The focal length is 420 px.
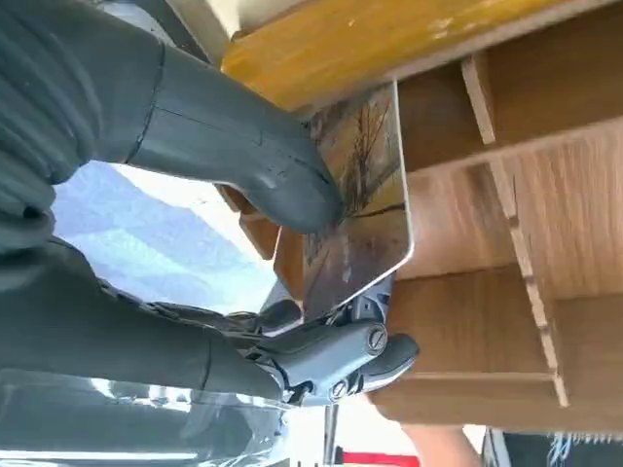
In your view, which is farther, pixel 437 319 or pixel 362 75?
pixel 437 319

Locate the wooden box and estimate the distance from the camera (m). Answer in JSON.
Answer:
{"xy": [613, 214], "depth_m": 0.170}

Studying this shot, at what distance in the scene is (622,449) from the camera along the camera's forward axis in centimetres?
63.5

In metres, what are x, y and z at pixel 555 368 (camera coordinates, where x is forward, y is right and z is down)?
(0.168, 0.103, 0.057)

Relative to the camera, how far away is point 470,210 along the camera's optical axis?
192mm

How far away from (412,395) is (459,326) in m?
0.05

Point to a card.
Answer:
[362, 199]

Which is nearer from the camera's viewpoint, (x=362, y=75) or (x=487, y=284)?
(x=362, y=75)

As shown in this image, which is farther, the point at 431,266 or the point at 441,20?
the point at 431,266

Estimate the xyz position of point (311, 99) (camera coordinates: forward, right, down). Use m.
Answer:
(0.130, 0.000, -0.041)

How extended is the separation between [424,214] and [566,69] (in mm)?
92

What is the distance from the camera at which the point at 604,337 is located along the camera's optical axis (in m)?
0.19

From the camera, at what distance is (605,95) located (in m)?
0.11

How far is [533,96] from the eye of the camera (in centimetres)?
12.4

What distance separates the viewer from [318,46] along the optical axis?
14.0cm

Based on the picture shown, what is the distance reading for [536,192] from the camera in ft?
0.57

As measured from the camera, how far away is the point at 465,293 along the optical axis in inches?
8.22

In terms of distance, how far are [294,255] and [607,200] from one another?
134mm

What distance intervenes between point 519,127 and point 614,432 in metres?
0.14
